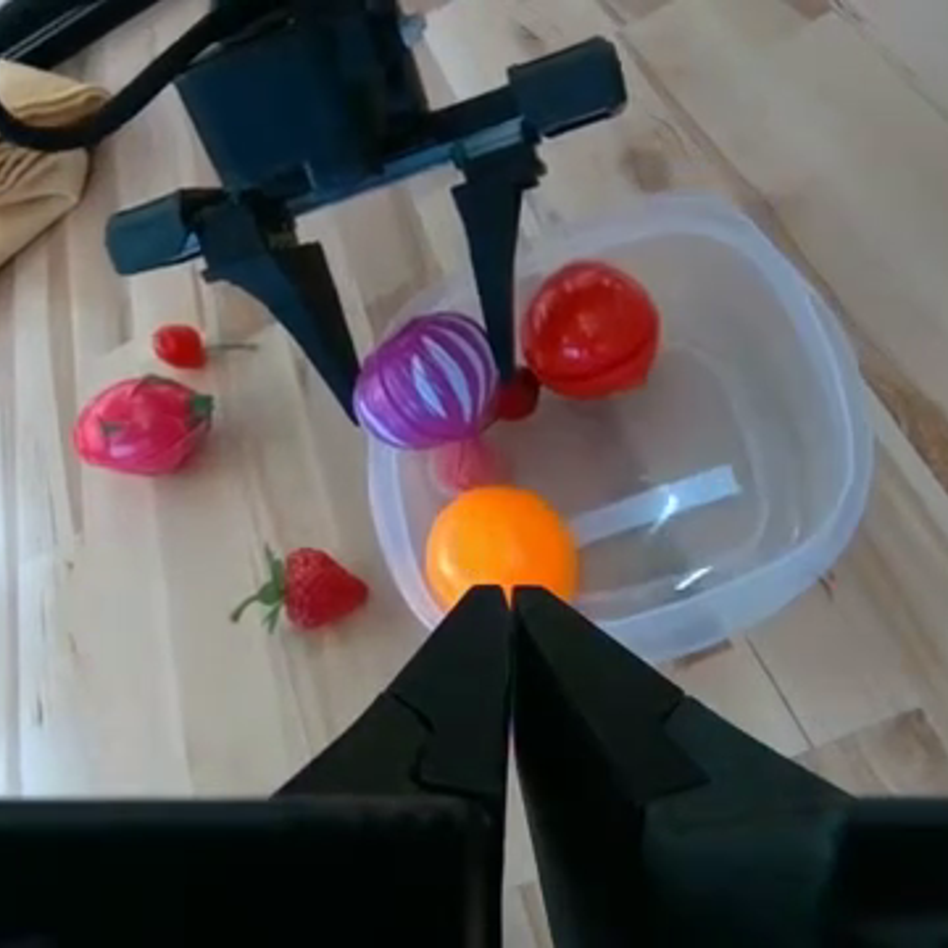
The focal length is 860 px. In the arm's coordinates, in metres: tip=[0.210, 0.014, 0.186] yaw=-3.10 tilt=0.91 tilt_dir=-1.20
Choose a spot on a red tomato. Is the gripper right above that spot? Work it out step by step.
Red tomato: at (591, 322)
Going straight down, the gripper lands at: (716, 813)
Error right in the image ≈ -0.012 m
Error up in the image ≈ 0.157 m
Image right, in the arm's axes = (cos(yaw), sin(yaw)) = (cos(-3.10), sin(-3.10)) = (-0.999, -0.042)
Image up, in the arm's axes = (-sin(yaw), cos(yaw)) = (0.042, -0.999)
Move = error right × image right + error up × image up = -0.012 × (-0.999, -0.042) + 0.157 × (0.042, -0.999) = (0.019, -0.156) m
Goal = tip + move = (0.210, 0.014) + (0.019, -0.156) = (0.229, -0.142) m
Distance to move = √(0.019² + (-0.156)²) = 0.157 m
Lined up (within 0.02 m)? 0.157 ≥ 0.02, so no
